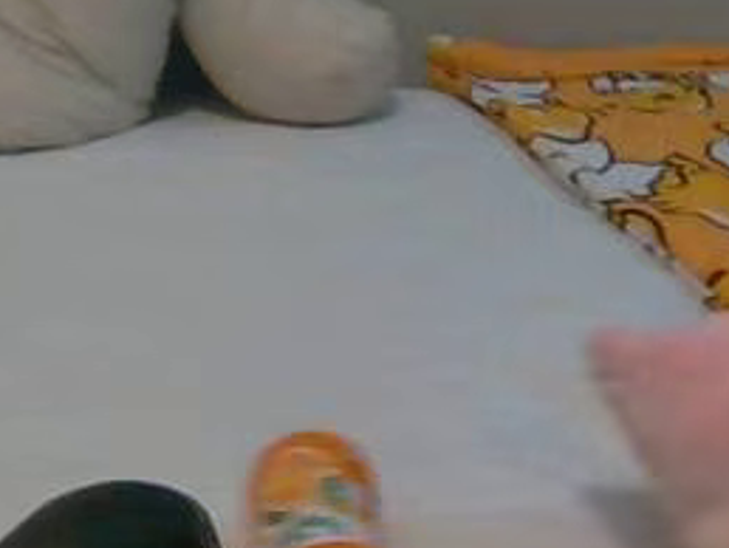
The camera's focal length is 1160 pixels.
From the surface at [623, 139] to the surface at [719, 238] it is 230 millimeters.
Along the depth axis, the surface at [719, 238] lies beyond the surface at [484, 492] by 289 millimeters.
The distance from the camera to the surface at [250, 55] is 1067 millimeters.
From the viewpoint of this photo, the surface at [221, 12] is 1067 millimeters away.
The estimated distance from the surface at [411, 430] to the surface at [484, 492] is 67 millimeters.
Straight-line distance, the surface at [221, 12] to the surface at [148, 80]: 90 millimeters.
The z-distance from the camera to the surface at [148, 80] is 1082 millimeters.
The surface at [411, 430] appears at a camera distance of 579 millimeters.
